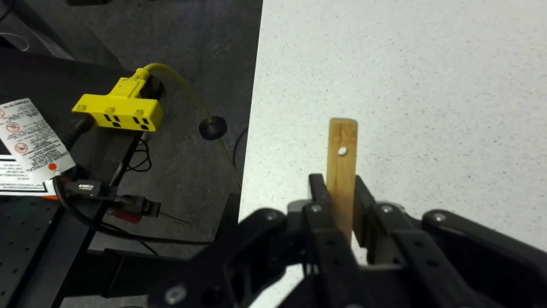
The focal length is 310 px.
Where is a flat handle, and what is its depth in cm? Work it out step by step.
Pixel: (341, 164)
Edges: (326, 179), (355, 181)
Span in pixels = sqrt((355 - 326)**2 + (181 - 179)**2) = 29 px
Real span ~ 1.3 cm
Depth = focal length * real span / span in pixels = 310 * 1.3 / 29 = 13.9 cm
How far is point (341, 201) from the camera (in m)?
0.145
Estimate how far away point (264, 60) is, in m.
0.437
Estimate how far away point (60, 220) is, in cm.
38.6
